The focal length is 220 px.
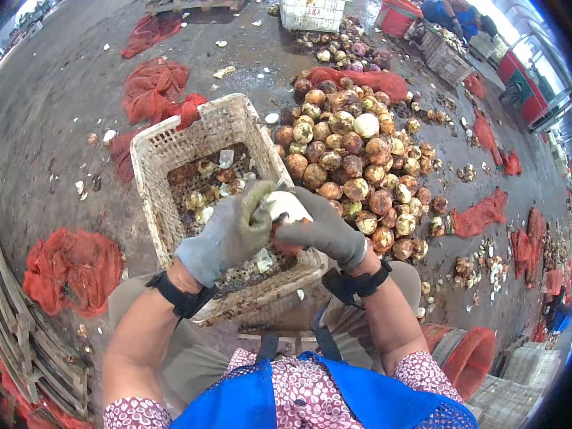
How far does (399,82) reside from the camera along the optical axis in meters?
0.882

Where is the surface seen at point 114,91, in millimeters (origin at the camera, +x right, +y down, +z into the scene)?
(-889, -660, 752)

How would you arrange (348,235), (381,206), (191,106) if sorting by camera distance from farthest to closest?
(381,206)
(191,106)
(348,235)

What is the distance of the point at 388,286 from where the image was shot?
28.7 cm

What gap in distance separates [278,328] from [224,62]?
3.967 feet

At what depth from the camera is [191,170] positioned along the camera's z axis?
732 mm

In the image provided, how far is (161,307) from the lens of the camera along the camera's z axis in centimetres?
21.4

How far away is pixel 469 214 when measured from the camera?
867mm

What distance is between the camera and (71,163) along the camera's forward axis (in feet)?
2.201

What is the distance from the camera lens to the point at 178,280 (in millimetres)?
233

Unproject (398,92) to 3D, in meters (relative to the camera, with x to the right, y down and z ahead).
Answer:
(0.586, -0.614, 0.883)

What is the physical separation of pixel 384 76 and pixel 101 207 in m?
1.435

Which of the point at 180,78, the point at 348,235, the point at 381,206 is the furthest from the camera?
the point at 180,78

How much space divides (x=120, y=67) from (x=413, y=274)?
1.637m

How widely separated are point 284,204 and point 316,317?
0.543 meters

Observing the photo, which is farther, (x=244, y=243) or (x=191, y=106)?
(x=191, y=106)

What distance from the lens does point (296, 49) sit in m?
0.912

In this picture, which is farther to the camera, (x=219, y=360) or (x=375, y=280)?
(x=219, y=360)

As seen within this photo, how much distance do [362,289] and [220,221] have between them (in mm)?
228

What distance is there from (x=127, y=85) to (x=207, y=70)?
0.442 meters

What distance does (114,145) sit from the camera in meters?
0.678

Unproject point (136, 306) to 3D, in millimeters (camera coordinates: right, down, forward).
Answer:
(-178, 113, 203)
